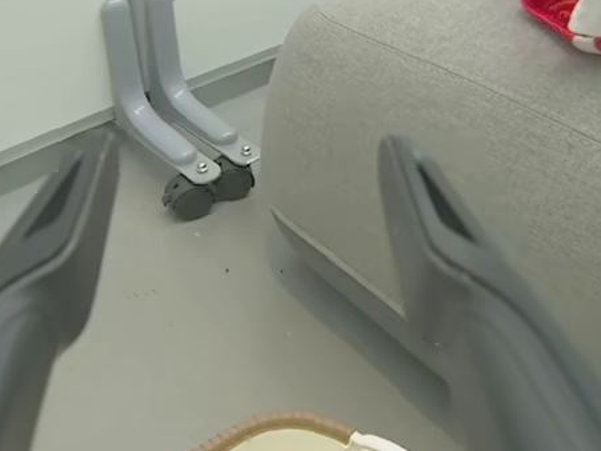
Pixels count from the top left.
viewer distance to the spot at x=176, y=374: 0.67 metres
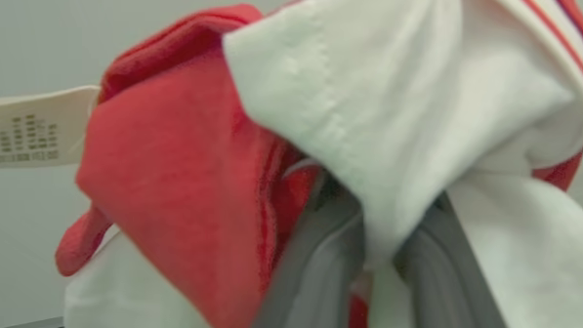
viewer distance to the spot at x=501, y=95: 0.08 metres
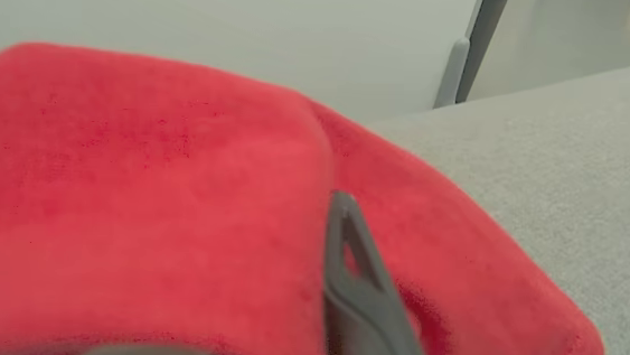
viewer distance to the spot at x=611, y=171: 0.42 metres
